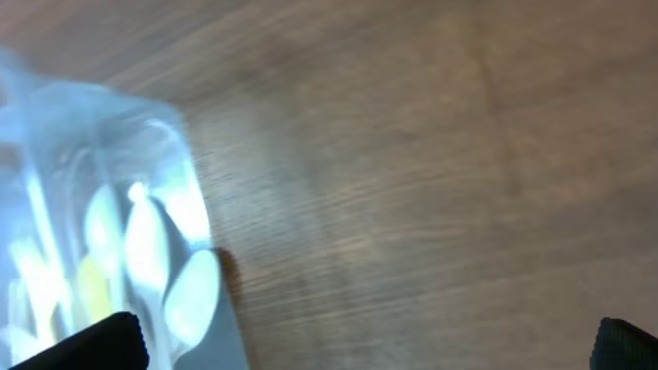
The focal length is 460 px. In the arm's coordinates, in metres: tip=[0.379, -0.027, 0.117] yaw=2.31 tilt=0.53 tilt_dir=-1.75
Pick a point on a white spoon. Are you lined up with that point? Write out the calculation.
White spoon: pixel (193, 296)
Where the gripper would land: (461, 239)
Offset right in the picture ≈ -0.154 m
Offset up in the picture ≈ -0.043 m
Picture right, in the arm's axes = (cos(yaw), sin(yaw)) = (cos(2.31), sin(2.31)) = (-0.674, 0.739)
Picture up, in the arm's axes = (-sin(yaw), cos(yaw)) = (-0.739, -0.674)
Move = offset right × picture right + offset up × picture up = -0.154 × (-0.674, 0.739) + (-0.043) × (-0.739, -0.674) = (0.136, -0.085) m
New position = tip + move = (0.379, -0.027) + (0.136, -0.085) = (0.515, -0.112) m
Distance to move = √(0.136² + (-0.085)²) = 0.160 m
Lined up (within 0.02 m)? 0.160 ≥ 0.02, so no
